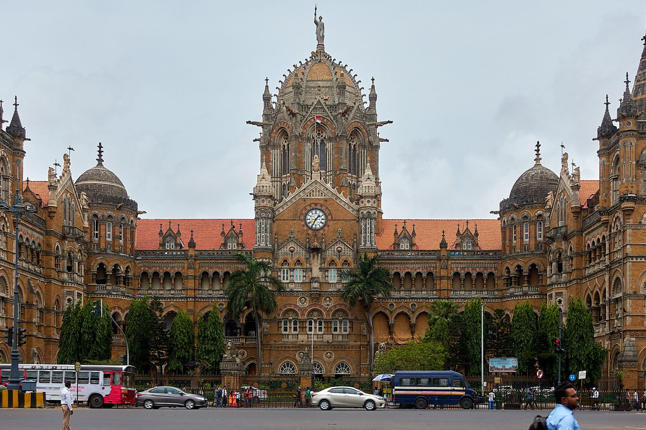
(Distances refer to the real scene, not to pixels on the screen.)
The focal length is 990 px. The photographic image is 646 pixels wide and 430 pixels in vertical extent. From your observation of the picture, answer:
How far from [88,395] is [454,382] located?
24330mm

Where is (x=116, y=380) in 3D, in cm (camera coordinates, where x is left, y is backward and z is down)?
(1333, -6400, 1066)

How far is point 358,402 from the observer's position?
61812 millimetres

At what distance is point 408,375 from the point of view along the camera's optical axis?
6800 cm

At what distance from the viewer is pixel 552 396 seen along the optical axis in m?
69.6

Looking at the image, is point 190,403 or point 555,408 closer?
point 555,408

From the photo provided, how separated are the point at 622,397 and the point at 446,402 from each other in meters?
11.7

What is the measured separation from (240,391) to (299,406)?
286 inches

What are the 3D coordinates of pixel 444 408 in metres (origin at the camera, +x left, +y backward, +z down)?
(-8.15, -66.69, 13.02)

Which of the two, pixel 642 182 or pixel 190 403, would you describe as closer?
pixel 190 403

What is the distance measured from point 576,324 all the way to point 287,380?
22928 mm

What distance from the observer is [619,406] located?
65.9 m

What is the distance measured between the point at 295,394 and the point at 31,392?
20938mm

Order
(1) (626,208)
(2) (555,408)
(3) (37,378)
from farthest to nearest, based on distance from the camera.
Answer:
(1) (626,208), (3) (37,378), (2) (555,408)

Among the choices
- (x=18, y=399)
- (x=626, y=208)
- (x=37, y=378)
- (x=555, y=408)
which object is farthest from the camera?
(x=626, y=208)

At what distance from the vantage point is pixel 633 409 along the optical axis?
6794 centimetres

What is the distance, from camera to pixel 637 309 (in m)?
76.6

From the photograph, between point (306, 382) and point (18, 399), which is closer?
point (18, 399)

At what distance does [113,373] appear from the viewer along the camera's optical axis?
63906mm

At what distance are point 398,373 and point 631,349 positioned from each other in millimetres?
19976

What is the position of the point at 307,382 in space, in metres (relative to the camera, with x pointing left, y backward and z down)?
(1.17, -74.94, 12.62)

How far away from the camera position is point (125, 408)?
6100 centimetres

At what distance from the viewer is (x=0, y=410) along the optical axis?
5053 cm
